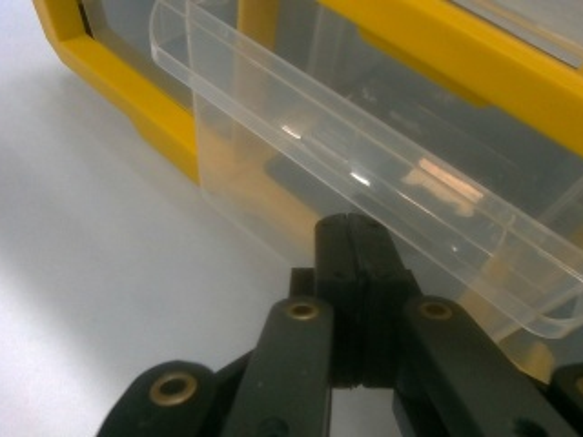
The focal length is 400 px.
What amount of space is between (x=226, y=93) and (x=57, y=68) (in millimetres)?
189

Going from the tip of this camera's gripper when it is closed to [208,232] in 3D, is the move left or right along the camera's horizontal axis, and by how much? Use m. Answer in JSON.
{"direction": "left", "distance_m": 0.052}

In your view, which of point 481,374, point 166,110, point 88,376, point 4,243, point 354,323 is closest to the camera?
point 481,374

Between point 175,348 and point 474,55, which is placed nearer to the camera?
point 474,55

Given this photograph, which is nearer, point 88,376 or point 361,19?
point 361,19

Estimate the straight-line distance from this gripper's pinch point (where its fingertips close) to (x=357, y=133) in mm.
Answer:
41

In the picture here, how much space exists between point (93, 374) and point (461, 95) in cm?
14.9

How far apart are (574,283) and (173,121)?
170mm

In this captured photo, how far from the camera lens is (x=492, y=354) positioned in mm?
59

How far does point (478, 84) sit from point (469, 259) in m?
0.039

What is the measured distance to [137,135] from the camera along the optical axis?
21.1 centimetres

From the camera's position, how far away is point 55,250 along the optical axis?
16.9 centimetres

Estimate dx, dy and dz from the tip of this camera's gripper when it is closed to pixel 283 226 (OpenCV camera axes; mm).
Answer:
(-18, -3, 58)

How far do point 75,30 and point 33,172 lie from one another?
7.9 centimetres

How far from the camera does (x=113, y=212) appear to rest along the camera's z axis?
18.4cm

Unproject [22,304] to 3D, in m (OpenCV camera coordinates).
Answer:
(-0.102, 0.033, 0.155)

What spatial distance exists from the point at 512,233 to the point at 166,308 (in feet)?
0.437

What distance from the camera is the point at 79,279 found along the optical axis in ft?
0.536

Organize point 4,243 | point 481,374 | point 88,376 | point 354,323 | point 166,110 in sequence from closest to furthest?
point 481,374, point 354,323, point 88,376, point 4,243, point 166,110

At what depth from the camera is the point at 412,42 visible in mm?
90

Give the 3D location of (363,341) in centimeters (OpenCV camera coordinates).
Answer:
(1.4, 2.4, 7.6)

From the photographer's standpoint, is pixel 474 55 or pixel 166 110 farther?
pixel 166 110

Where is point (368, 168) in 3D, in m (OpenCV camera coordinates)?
(0.016, -0.010, 0.082)

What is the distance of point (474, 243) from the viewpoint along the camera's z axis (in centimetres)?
7.3

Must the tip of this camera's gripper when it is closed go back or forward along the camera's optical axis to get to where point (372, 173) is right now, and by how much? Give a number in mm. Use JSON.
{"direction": "back", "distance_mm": 30}

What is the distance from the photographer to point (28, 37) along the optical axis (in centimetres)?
24.4

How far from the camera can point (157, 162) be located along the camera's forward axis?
20.3 centimetres
